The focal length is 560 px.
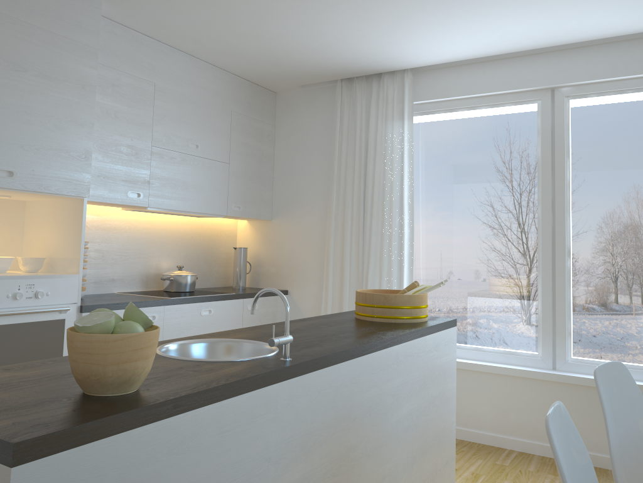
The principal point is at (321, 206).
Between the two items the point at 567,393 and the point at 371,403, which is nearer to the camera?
the point at 371,403

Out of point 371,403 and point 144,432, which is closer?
point 144,432

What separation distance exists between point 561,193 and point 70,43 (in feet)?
10.5

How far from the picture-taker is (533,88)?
3877 mm

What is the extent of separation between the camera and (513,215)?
3.95 m

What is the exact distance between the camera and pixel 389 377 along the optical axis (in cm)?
222

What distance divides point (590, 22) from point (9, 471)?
3.57 m

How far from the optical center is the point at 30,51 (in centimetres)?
284

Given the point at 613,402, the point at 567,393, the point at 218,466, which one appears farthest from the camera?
the point at 567,393

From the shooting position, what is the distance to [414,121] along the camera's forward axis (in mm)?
4404

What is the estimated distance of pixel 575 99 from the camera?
3801mm

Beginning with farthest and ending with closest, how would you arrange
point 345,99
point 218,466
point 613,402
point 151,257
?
point 345,99, point 151,257, point 613,402, point 218,466

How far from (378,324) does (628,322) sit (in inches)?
75.8

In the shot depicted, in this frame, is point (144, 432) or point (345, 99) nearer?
point (144, 432)

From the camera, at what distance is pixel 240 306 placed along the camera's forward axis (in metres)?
4.23

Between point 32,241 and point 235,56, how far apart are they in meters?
1.88

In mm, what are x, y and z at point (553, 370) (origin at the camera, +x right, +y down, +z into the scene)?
(1548, 1091, 3708)

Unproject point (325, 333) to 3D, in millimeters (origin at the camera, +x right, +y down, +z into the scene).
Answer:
(17, 522, 2283)

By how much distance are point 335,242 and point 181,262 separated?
4.14 ft

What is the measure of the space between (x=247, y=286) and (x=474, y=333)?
204cm

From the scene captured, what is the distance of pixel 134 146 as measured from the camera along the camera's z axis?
3642mm

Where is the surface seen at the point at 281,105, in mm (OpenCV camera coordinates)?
(-357, -899, 4981)

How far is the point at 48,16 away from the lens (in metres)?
2.93
